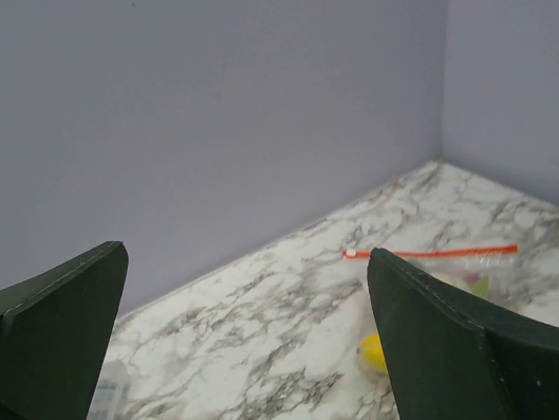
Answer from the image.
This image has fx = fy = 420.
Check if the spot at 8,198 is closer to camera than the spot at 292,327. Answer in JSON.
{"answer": true}
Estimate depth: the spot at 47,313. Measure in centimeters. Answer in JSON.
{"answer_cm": 9.3}
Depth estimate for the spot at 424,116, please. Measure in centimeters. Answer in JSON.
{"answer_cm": 96.9}
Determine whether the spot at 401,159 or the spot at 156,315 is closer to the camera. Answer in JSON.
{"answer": "spot at 156,315"}
